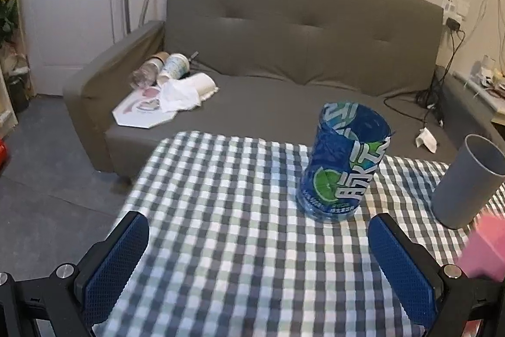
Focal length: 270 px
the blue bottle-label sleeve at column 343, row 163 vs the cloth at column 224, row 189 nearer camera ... The blue bottle-label sleeve.
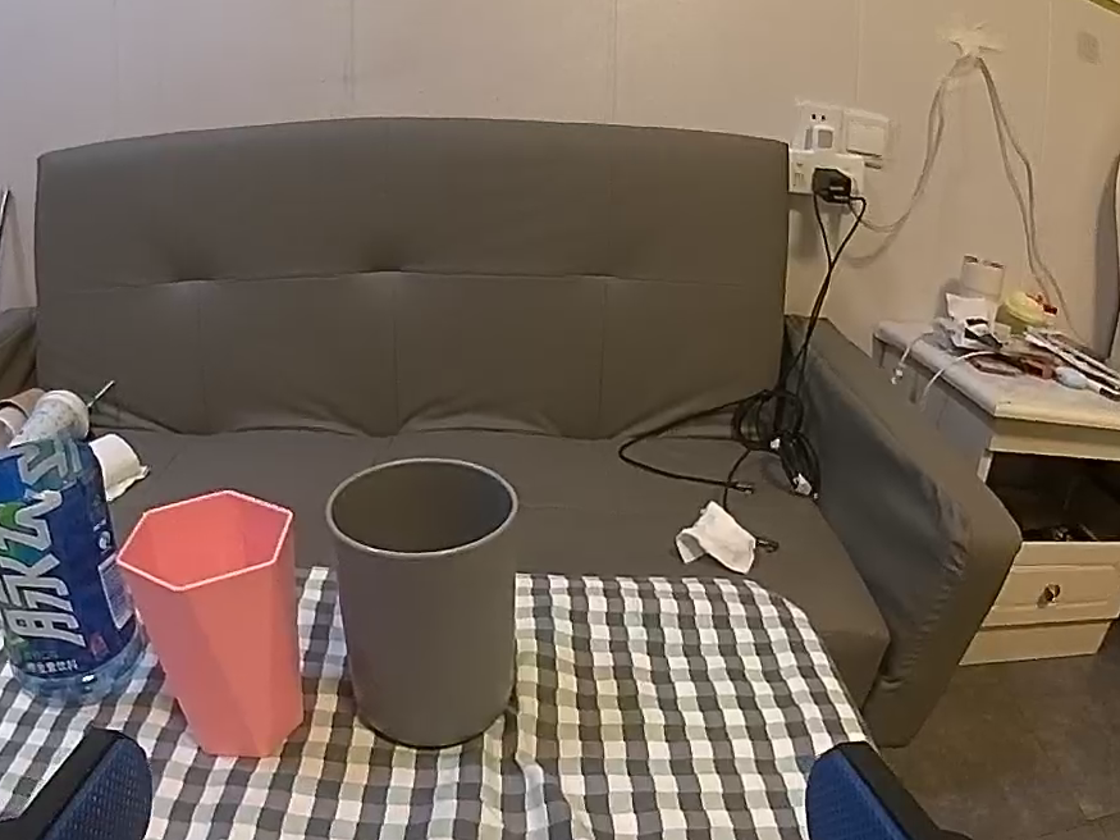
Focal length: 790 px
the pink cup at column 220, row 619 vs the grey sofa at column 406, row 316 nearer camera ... The pink cup.
